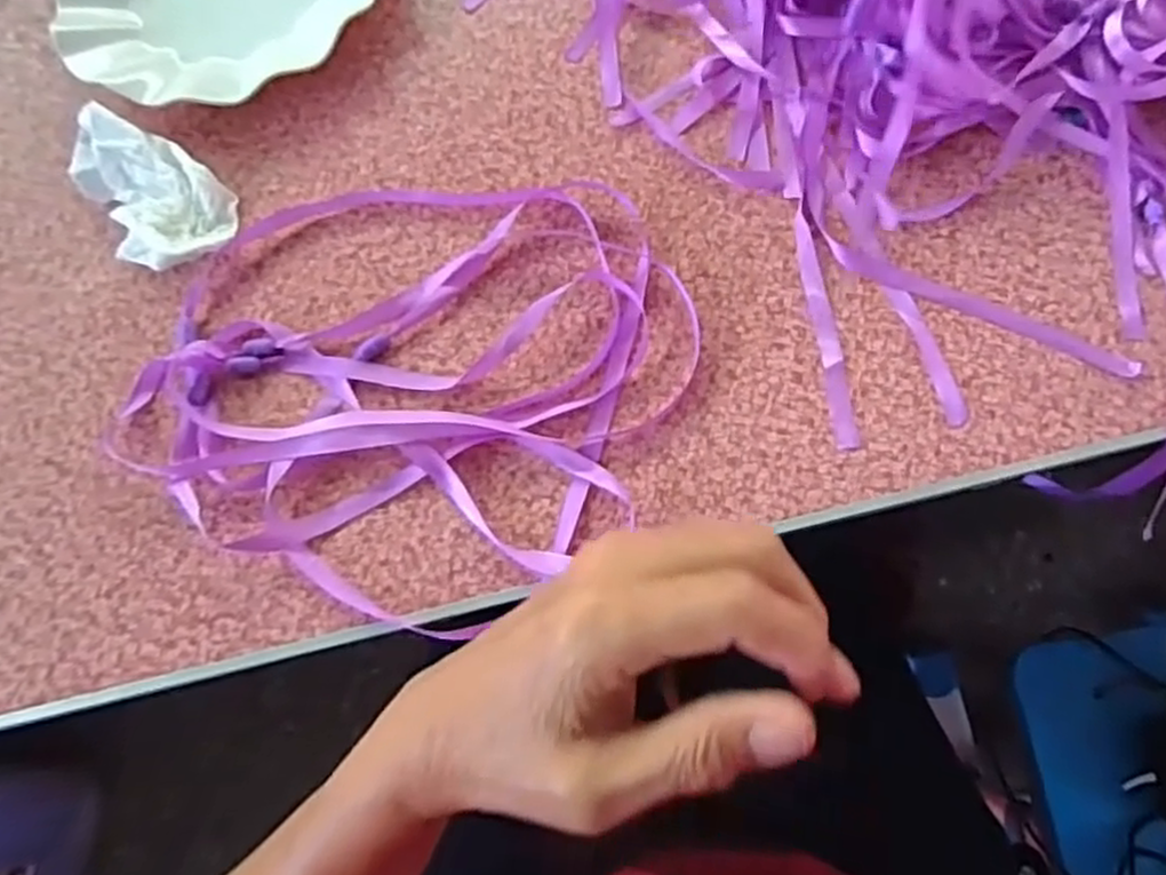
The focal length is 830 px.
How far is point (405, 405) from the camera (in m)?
0.40
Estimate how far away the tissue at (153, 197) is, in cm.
43.7
